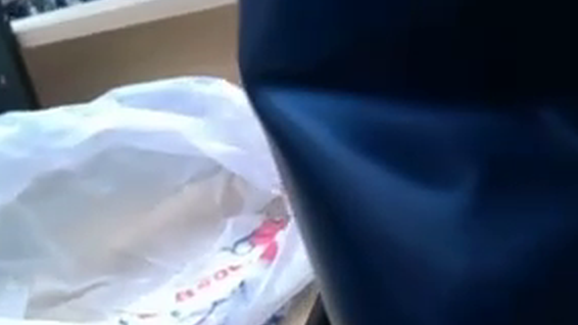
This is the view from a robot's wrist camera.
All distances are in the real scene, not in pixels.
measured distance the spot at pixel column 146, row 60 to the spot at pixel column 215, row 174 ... 27cm
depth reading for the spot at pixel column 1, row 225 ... 55cm
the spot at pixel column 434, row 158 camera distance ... 5cm
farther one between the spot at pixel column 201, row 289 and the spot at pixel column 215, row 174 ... the spot at pixel column 215, row 174
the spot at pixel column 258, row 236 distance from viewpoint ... 54cm
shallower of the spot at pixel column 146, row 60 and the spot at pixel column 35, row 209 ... the spot at pixel column 35, row 209
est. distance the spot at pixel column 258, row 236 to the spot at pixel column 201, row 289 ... 7cm
